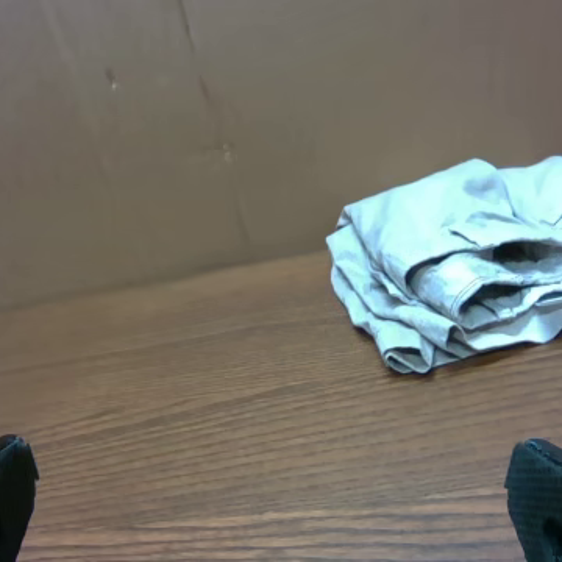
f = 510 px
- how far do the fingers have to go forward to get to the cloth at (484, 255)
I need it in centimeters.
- 31.6 centimeters
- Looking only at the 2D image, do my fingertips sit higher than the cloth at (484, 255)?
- no
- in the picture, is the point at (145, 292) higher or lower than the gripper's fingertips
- higher
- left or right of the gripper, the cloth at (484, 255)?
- right
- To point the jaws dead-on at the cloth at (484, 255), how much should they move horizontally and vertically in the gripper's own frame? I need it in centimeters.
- right 17.4 centimeters, then down 8.4 centimeters
